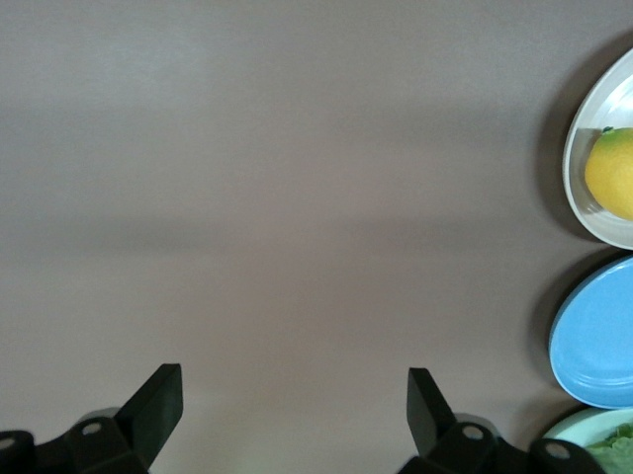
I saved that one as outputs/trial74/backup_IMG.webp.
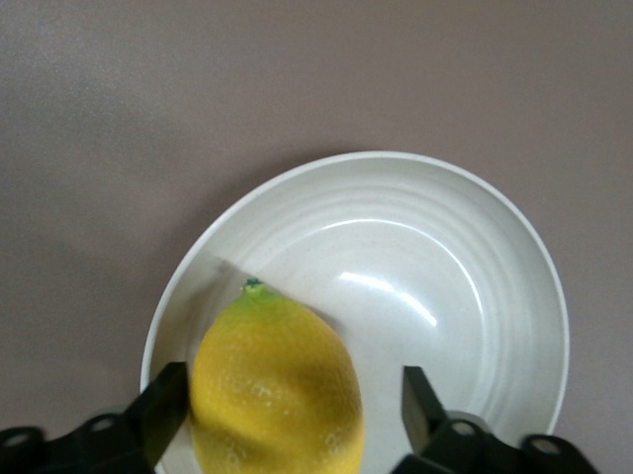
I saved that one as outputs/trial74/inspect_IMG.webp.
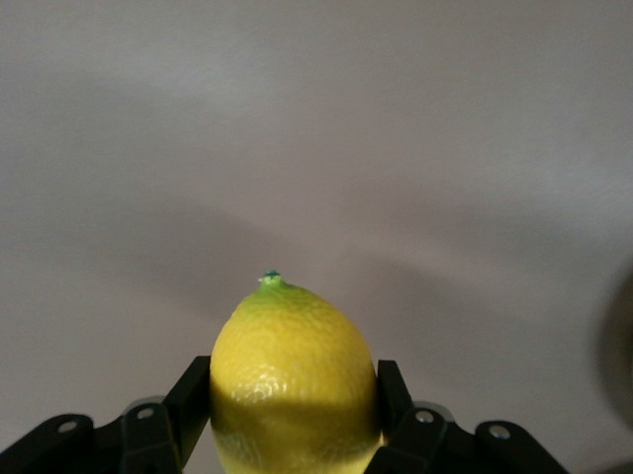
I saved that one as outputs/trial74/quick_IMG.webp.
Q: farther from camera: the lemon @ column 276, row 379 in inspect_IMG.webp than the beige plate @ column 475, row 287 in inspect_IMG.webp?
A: nope
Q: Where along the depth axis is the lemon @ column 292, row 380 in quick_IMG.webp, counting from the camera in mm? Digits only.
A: 124
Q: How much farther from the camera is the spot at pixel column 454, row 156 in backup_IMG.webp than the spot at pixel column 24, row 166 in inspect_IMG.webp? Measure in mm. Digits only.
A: 198
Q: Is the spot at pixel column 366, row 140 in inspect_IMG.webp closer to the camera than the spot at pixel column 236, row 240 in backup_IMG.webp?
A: yep
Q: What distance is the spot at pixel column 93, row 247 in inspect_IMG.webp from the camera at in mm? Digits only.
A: 160
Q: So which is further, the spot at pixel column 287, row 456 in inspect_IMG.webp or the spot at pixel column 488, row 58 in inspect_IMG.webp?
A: spot at pixel column 488, row 58 in inspect_IMG.webp
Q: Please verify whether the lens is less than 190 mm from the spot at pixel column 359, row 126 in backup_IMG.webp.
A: nope
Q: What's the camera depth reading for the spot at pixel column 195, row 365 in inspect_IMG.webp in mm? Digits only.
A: 135
